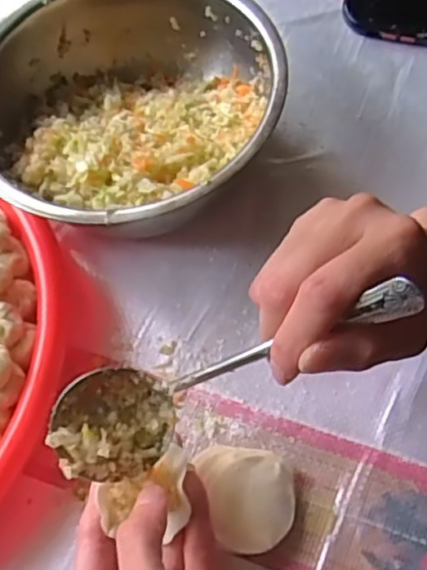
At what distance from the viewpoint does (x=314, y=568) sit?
1.064ft

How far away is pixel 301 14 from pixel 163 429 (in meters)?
0.34

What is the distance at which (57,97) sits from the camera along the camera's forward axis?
44.6cm

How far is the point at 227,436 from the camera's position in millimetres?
358

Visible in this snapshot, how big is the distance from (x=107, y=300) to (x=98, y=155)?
8.9 cm

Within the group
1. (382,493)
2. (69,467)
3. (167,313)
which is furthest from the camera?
(167,313)

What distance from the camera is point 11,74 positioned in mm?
426

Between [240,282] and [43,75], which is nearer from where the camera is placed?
[240,282]

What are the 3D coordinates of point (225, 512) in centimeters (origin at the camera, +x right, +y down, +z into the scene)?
(0.7, 11.3, 32.6)

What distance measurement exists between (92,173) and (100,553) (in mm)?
197

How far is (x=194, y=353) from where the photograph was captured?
0.38 metres

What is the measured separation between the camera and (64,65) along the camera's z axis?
17.78 inches

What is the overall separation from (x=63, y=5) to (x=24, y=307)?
0.650ft

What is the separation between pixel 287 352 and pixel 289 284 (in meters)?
0.03

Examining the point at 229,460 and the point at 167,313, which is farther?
the point at 167,313

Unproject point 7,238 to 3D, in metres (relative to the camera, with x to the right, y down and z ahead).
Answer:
(-0.118, -0.028, 0.389)

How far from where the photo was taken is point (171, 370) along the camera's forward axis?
1.237 feet

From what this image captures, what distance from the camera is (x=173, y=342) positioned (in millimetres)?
384

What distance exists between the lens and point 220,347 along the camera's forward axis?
38.0 centimetres

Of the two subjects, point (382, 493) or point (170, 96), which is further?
point (170, 96)

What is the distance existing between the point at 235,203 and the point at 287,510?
19.2cm

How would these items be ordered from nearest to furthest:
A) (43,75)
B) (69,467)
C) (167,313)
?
(69,467), (167,313), (43,75)

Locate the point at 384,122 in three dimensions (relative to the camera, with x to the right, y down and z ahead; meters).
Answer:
(0.118, -0.112, 0.428)
